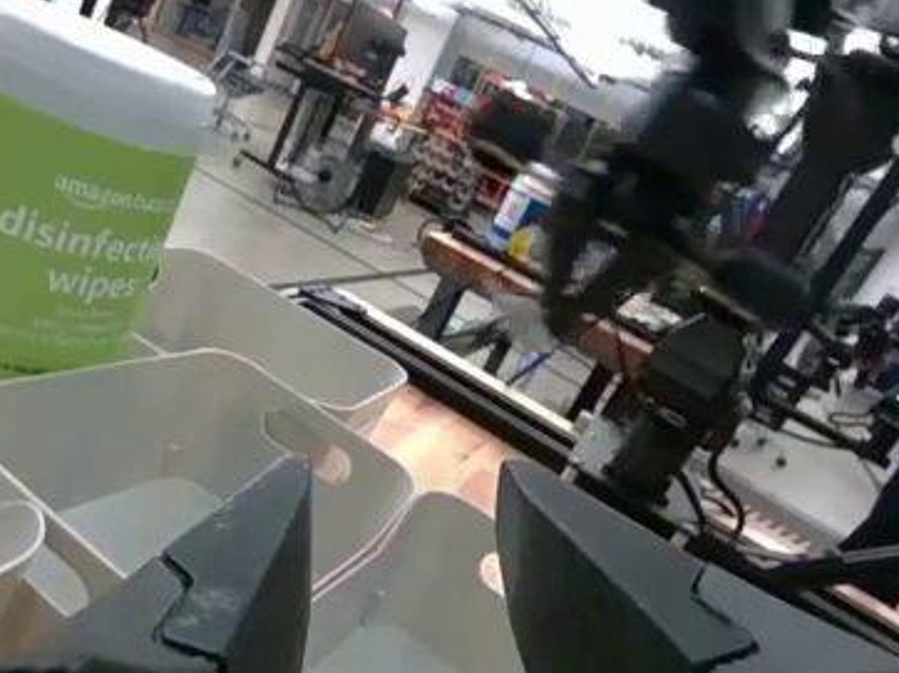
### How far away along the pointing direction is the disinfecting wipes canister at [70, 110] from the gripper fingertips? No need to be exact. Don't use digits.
Two hundred fourteen millimetres.

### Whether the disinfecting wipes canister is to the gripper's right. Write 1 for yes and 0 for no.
0

